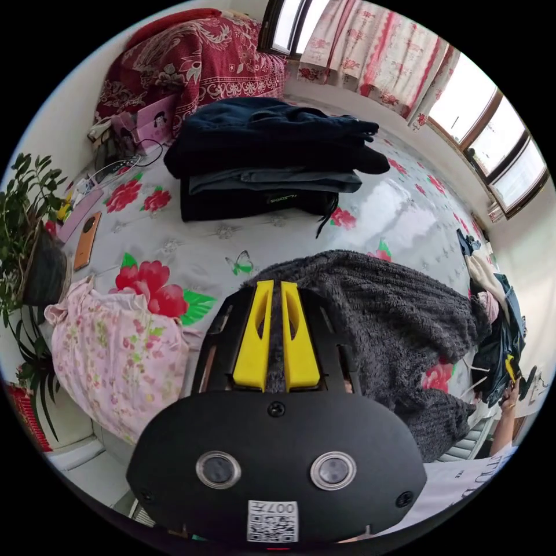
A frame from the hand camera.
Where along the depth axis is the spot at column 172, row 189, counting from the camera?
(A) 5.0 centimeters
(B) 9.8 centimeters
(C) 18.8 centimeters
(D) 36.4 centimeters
D
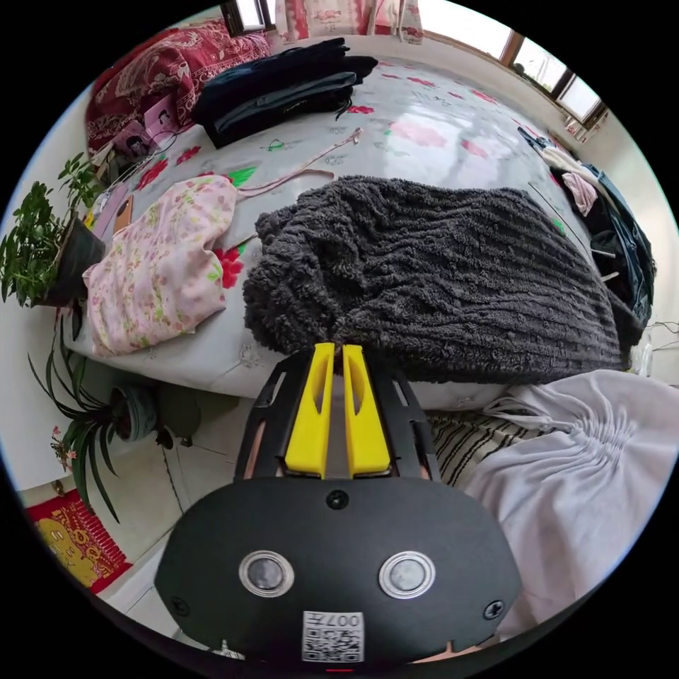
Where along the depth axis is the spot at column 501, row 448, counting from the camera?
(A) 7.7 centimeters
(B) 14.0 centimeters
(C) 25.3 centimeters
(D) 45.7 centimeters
B
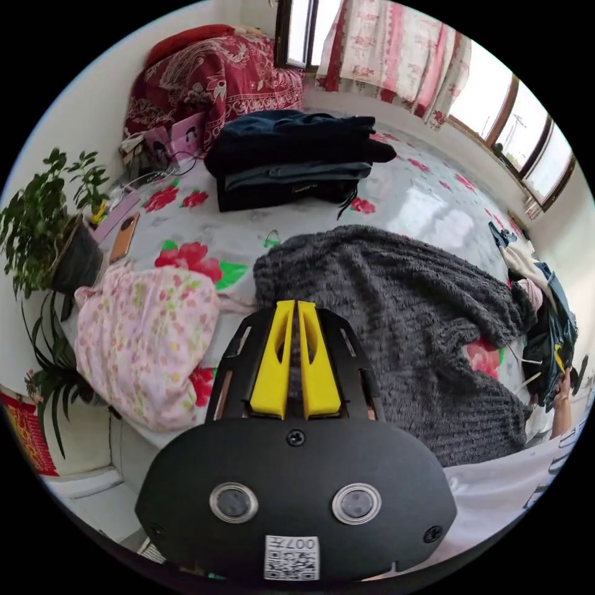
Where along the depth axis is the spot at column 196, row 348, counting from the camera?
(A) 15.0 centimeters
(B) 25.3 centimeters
B
